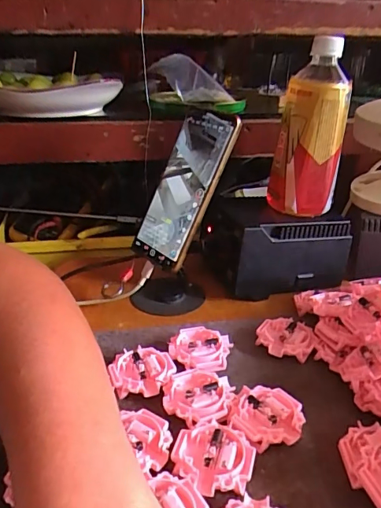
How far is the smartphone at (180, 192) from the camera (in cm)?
45.7
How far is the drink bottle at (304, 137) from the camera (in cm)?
49.1
